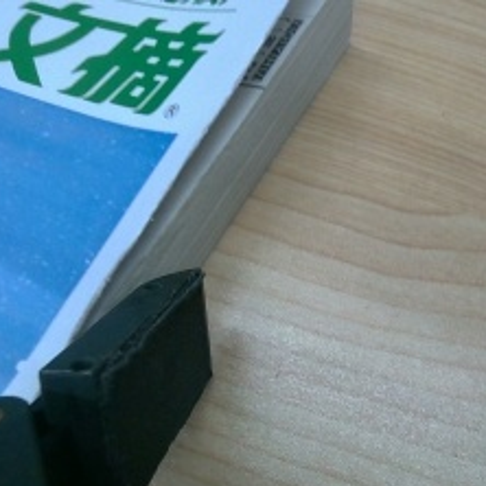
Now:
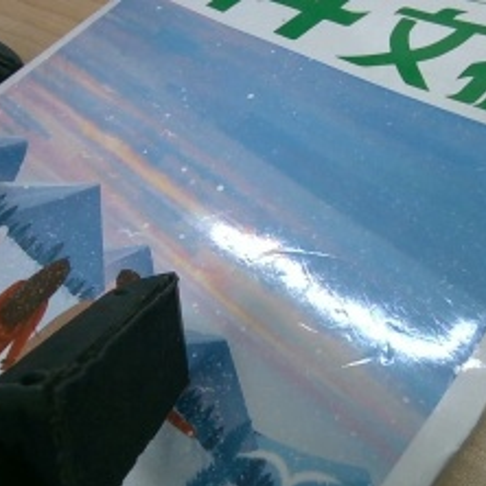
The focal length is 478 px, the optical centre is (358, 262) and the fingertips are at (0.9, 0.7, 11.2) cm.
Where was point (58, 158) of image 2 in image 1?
out of view
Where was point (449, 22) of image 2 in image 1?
[74, 17]
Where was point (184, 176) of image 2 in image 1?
out of view
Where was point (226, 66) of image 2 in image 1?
out of view
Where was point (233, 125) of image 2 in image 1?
out of view
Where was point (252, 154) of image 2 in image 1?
out of view
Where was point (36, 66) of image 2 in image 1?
out of view
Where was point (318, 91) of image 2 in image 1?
out of view
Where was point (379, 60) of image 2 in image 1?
out of view
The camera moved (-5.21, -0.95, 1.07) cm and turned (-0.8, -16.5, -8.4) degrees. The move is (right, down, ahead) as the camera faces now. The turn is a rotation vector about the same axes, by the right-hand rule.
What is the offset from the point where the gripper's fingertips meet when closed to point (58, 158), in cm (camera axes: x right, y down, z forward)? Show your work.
In image 1: out of view, so can't triangulate
Estimated depth ≈ 13.4 cm
Right of the camera = (x - centre x) * depth / focal length = (58 - 358) * 13.4 / 478 = -8.4 cm
Down from the camera = (y - centre y) * depth / focal length = (158 - 262) * 13.4 / 478 = -2.9 cm
From the fingertips = (right, down, depth) - fingertips = (-8.4, -2.9, 13.4) - (0.9, 0.7, 11.2) = (-9.3, -3.6, 2.2) cm
Is that point where the fingertips would close? no
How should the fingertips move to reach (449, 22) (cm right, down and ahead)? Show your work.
In image 1: (74, 17)
Lens distortion: small
With the camera's turn undone = (74, 17) rotated by (0.8, 16.5, 8.4) degrees = (269, 9)
Shift in x = 269 - 449 = -180 px
Pixels from centre = 269 - 358 = -89 px
Depth = (focal length * move right - pixels from centre * move ahead) / shift = (478 * (-5.21) - (-89) * 1.07) / (-180) = (-2490.38 - (-95.23)) / (-180) = -2395.15 / (-180) = 13.3 cm
Right of the camera = (x - centre x) * depth / focal length = (449 - 358) * 13.3 / 478 = 2.5 cm
Down from the camera = (y - centre y) * depth / focal length = (22 - 262) * 13.3 / 478 = -6.7 cm
From the fingertips = (right, down, depth) - fingertips = (2.5, -6.7, 13.3) - (0.9, 0.7, 11.2) = (1.6, -7.4, 2.1) cm
Is that point where the fingertips would close? no
